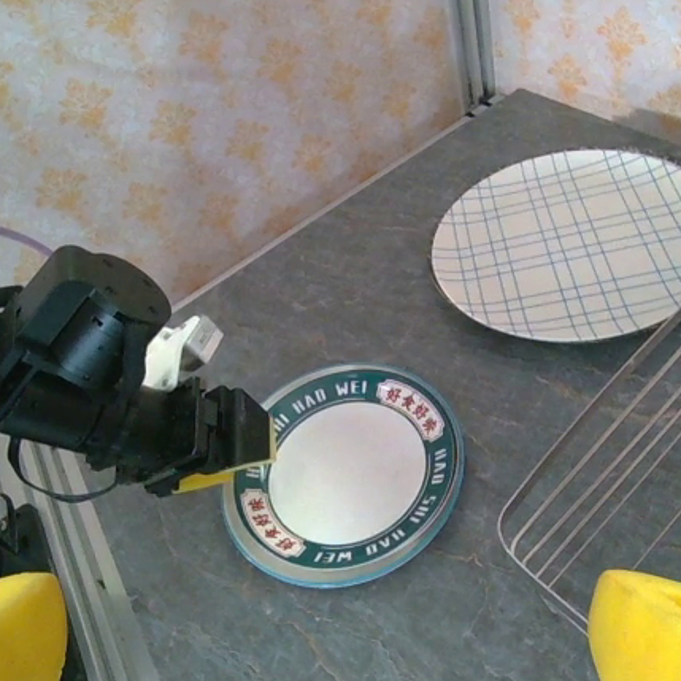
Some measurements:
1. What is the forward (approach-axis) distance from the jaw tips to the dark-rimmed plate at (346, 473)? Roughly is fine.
The dark-rimmed plate at (346, 473): 35 centimetres.
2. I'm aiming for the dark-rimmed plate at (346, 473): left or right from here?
Should be right.
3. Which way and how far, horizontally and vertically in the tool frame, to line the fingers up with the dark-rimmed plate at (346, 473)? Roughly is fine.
You'd move 2 centimetres to the right and 23 centimetres down.
